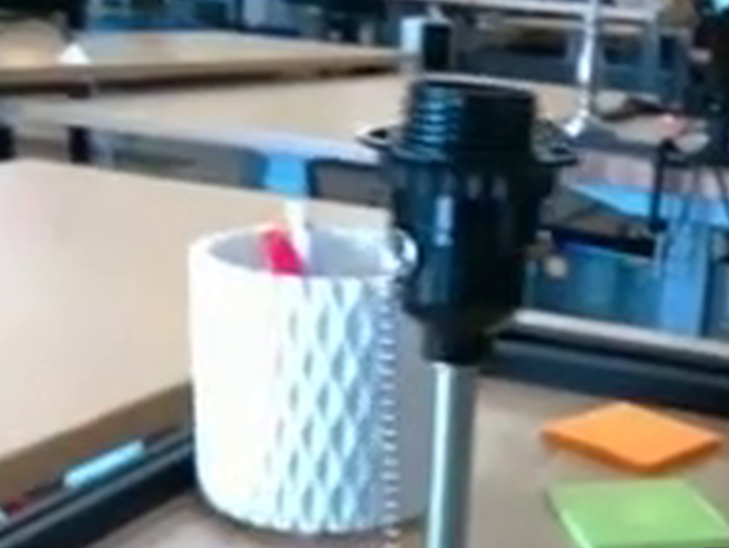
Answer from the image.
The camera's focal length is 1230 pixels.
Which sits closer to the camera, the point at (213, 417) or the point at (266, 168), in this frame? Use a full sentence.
Depth-wise, of the point at (213, 417) and the point at (266, 168), the nearer is the point at (213, 417).
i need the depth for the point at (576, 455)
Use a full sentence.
Seen from the camera, the point at (576, 455) lies at a depth of 0.67 m.
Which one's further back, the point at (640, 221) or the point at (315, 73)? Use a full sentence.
Of the point at (640, 221) and the point at (315, 73), the more remote from the camera is the point at (315, 73).
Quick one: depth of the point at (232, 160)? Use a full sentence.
The point at (232, 160) lies at roughly 2.39 m from the camera.
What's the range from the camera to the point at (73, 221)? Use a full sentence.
Along the camera's viewing axis, the point at (73, 221) is 1.38 m out.
